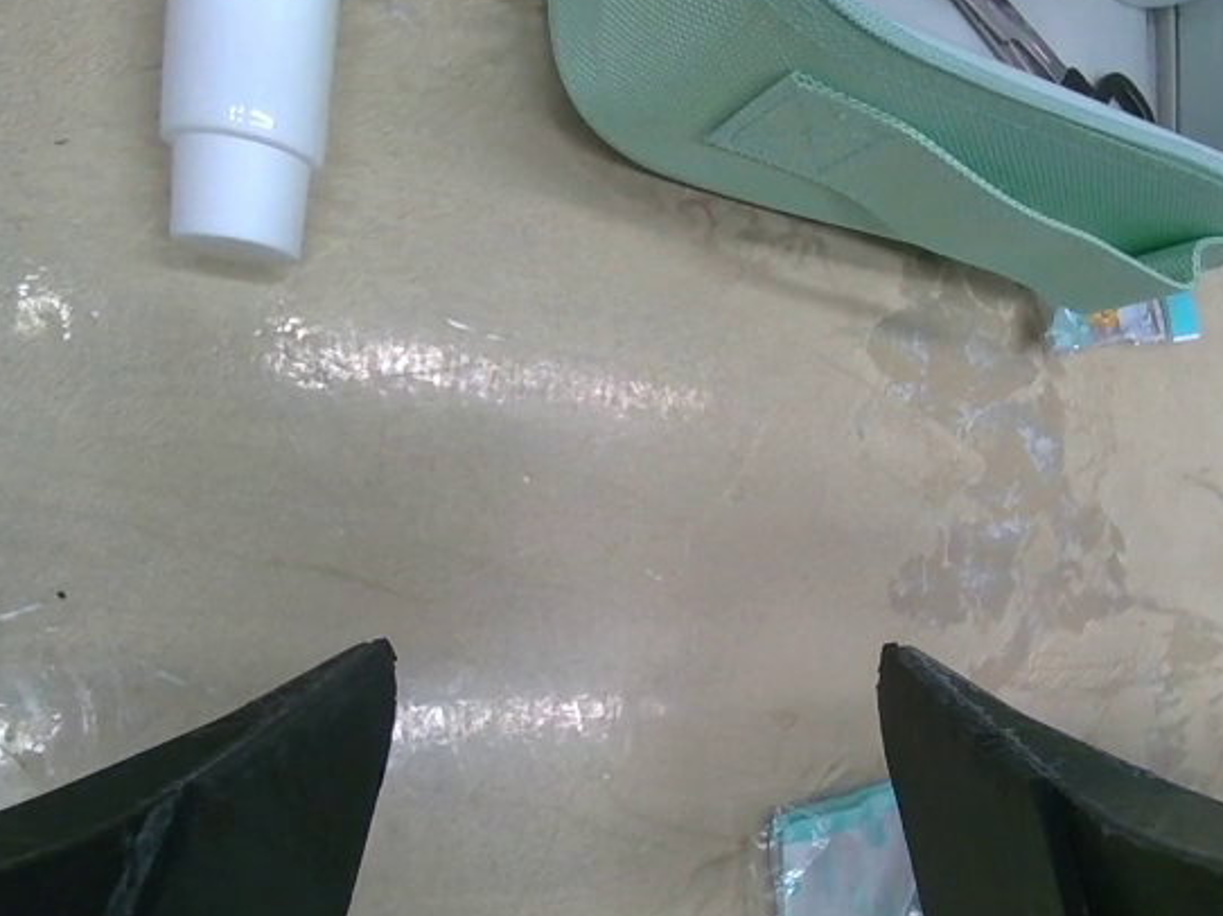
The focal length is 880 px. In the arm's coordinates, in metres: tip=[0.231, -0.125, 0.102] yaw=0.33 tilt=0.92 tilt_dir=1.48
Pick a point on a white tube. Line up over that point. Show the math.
White tube: at (249, 28)
Going straight down, the gripper lands at: (479, 601)
Offset right in the image ≈ -0.055 m
Offset up in the image ≈ 0.119 m
Image right, in the arm's axes = (cos(yaw), sin(yaw)) = (cos(0.33), sin(0.33)) = (0.946, 0.324)
Image up, in the arm's axes = (-sin(yaw), cos(yaw)) = (-0.324, 0.946)
Move = offset right · image right + offset up · image up = -0.055 · (0.946, 0.324) + 0.119 · (-0.324, 0.946) = (-0.091, 0.095) m
New position = tip + move = (0.231, -0.125) + (-0.091, 0.095) = (0.140, -0.030) m
Length of the move = √((-0.091)² + 0.095²) = 0.132 m
Already lined up (within 0.02 m)? 0.132 ≥ 0.02, so no
